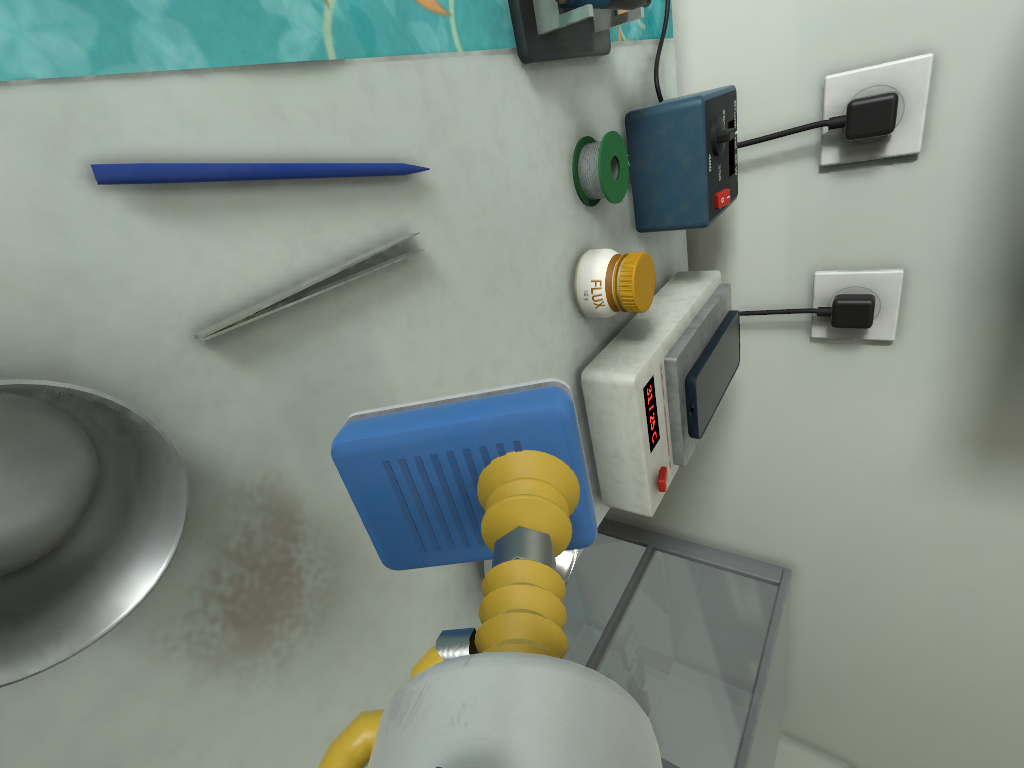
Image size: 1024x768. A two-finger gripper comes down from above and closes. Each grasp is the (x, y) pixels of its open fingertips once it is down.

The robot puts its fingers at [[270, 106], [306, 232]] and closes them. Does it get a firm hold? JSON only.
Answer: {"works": true}

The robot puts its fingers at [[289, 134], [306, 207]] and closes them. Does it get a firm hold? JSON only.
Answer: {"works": true}

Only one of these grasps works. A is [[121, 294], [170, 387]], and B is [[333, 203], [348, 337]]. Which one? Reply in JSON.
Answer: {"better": "B", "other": "misses"}

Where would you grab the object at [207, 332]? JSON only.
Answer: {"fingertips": [[299, 252], [326, 316]]}

